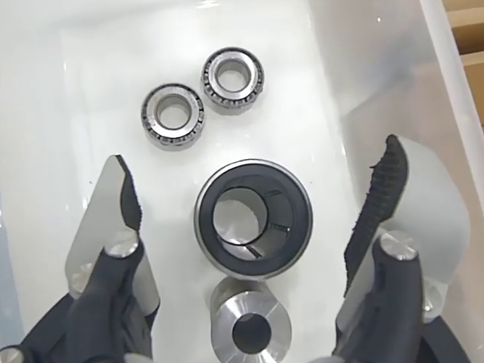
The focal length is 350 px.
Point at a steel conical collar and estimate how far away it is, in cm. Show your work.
Position in the image: (228, 318)
Edge pixels: (210, 327), (291, 327)
Span in pixels = 291 − 210 = 81 px
Actual span ≈ 3.7 cm
Depth = focal length × actual span / span in pixels = 350 × 3.7 / 81 = 16.0 cm
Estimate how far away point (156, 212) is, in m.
0.210
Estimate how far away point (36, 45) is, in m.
0.218
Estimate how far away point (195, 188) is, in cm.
21.4
